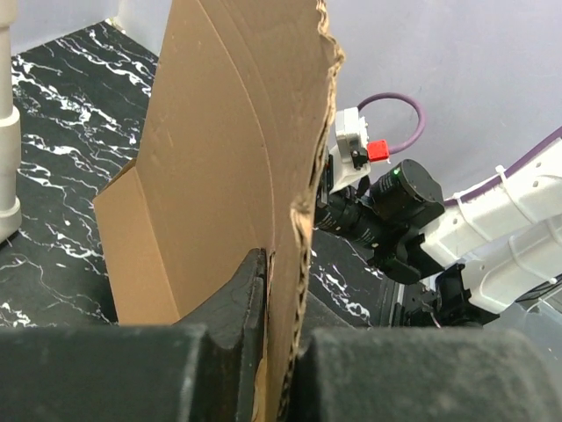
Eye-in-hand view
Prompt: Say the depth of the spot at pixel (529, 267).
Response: 45.3 cm.

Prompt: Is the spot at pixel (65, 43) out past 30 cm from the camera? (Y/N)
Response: Y.

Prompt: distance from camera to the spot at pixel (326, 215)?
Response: 41.9 cm.

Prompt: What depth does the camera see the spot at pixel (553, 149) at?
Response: 37.1 cm.

